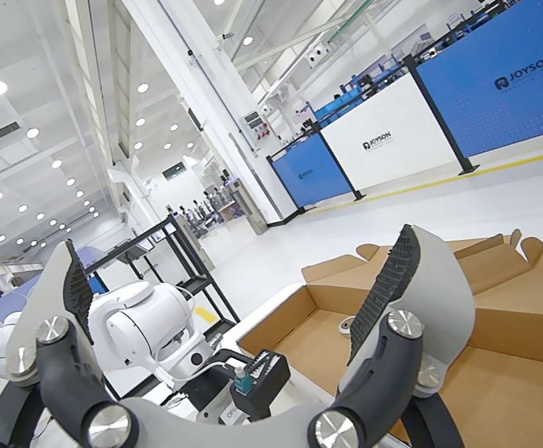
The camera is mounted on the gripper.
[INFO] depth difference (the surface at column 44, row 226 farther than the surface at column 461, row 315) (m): 5.77
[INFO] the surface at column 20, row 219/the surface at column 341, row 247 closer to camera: surface at column 341, row 247
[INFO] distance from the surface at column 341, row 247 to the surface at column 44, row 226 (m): 6.05
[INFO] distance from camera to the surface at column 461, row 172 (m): 2.86
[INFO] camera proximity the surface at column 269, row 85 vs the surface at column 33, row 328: surface at column 33, row 328
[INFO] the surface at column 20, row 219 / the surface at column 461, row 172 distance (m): 7.32
